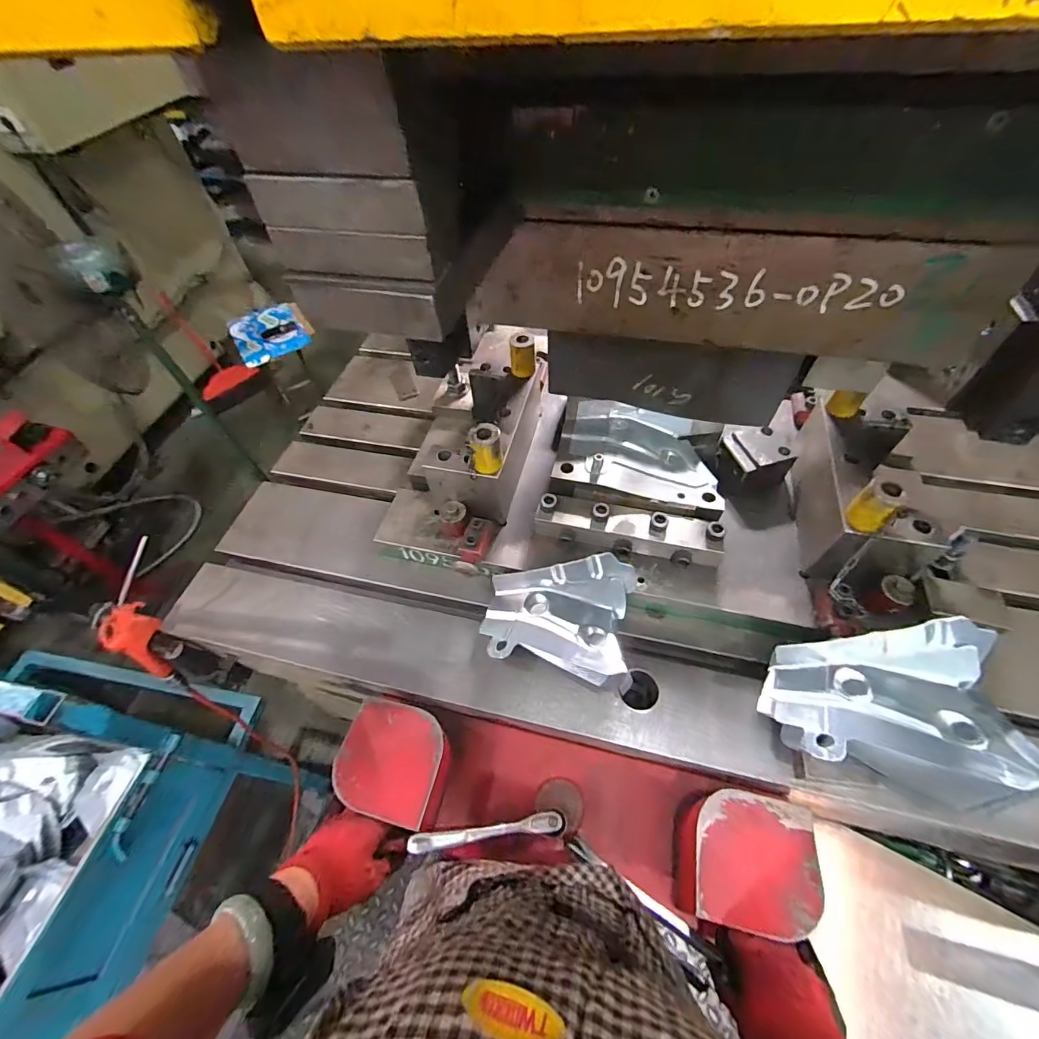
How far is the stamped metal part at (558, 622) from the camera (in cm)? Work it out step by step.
Edges: (483, 618), (623, 618)
True size ≈ 18.9 cm
Size in pixels = 623 − 483 = 140 px
Focal length ≈ 450 px
Distance = focal length × true size ÷ size in pixels = 450 × 18.9 ÷ 140 = 60.8 cm
